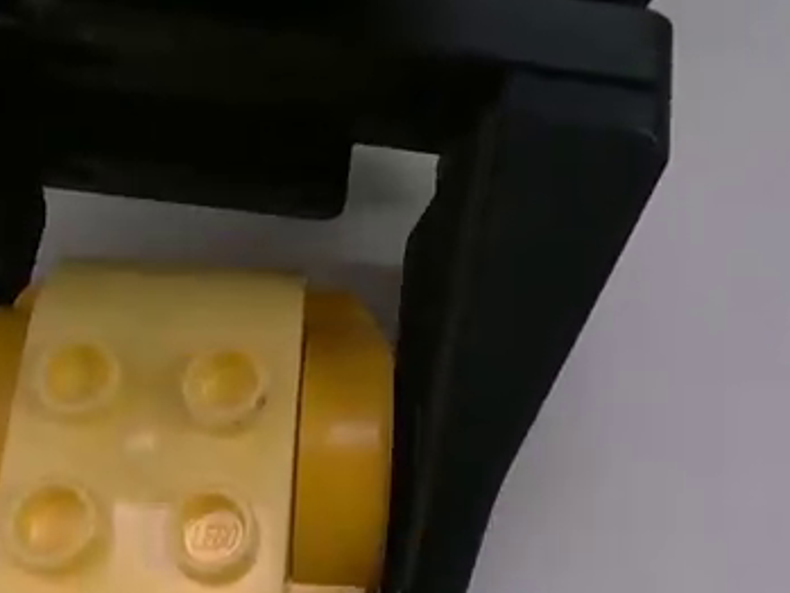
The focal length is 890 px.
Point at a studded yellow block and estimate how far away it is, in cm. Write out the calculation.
Position in the image: (146, 474)
Endpoints: (9, 429), (293, 448)
Apparent span = √((293 − 9)² + (448 − 429)²) = 285 px
Real span ≈ 3.1 cm
Distance = focal length × real span / apparent span = 890 × 3.1 / 285 = 9.7 cm
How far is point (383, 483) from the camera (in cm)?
10.2
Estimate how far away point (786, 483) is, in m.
0.149
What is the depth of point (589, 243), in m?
0.094
